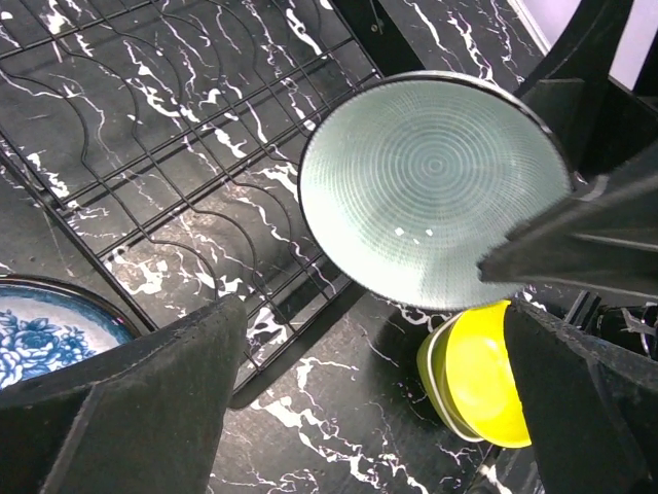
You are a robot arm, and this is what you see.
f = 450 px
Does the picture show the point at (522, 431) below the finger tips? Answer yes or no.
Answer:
yes
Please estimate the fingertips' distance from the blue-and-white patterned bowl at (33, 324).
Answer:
18.1 centimetres
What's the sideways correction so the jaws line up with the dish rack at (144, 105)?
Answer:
left 16.9 centimetres
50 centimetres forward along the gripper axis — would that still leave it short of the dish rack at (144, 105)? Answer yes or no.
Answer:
no
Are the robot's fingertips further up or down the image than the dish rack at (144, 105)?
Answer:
down
